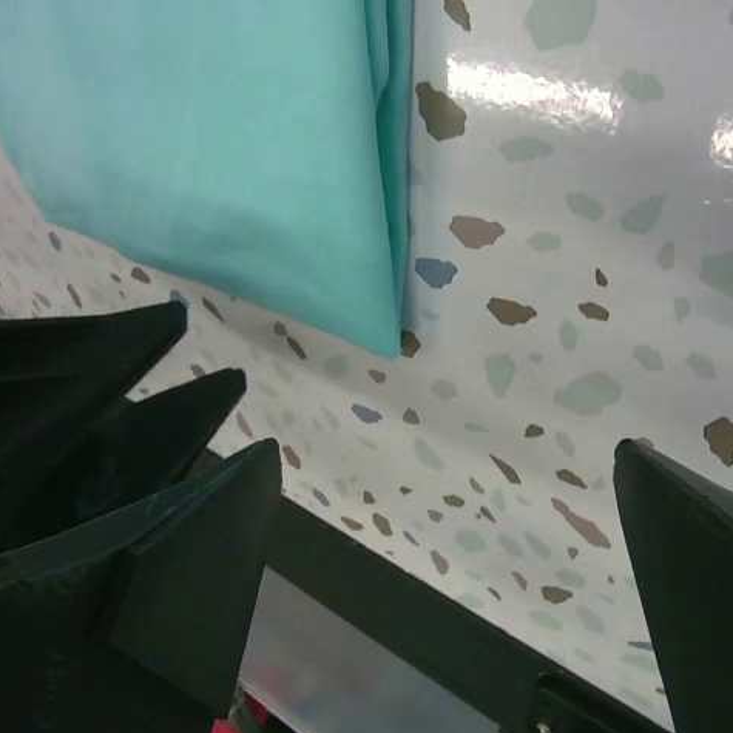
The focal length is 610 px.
Quick sanity check: is the teal cloth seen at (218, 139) closer than 100 mm to the end effector tips?
A. Yes B. No
Answer: B
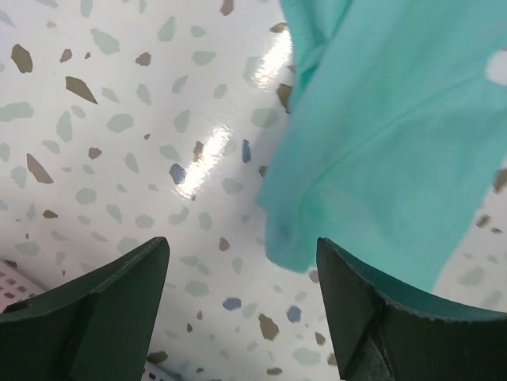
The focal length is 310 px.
Quick sanity check: is the teal cloth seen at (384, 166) closer than 200 mm to the end effector tips?
A. Yes B. No
Answer: A
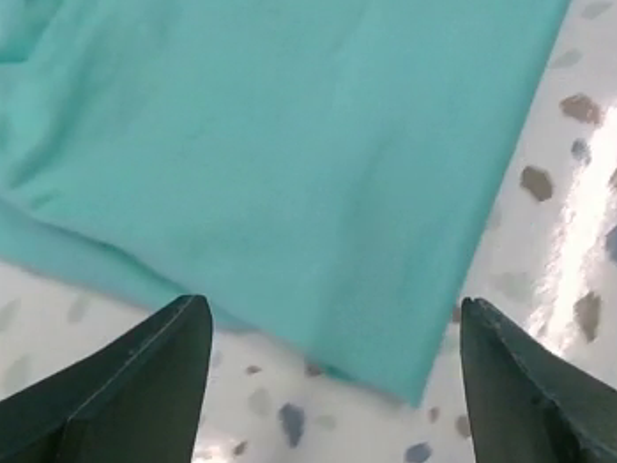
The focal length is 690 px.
Quick sanity check: is the teal cloth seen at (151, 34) closer than 430 mm to the end effector tips?
A. No B. Yes
Answer: B
